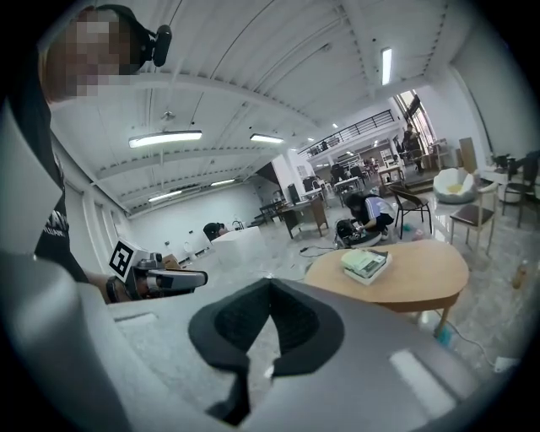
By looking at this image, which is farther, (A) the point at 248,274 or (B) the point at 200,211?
(B) the point at 200,211

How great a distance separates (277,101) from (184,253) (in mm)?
5515

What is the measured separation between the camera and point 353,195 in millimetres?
1562

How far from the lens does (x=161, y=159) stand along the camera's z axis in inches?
79.80

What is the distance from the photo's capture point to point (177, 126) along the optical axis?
5.648 ft

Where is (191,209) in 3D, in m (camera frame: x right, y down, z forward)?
(-3.103, -0.232, 4.440)

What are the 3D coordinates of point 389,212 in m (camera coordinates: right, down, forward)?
(1.592, -0.047, 1.359)

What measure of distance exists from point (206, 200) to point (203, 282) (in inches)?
204.89

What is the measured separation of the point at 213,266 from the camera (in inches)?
120.81

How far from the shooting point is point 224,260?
3.03 meters

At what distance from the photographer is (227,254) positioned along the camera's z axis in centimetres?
285.5

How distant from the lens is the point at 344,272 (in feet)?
2.35

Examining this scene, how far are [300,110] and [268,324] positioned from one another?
4.18 meters

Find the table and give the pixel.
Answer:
(404, 273)

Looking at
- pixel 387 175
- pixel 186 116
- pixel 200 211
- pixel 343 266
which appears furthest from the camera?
pixel 200 211

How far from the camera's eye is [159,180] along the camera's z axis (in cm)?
307.8

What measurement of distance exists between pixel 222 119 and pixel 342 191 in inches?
155.45

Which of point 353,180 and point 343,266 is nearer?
point 343,266
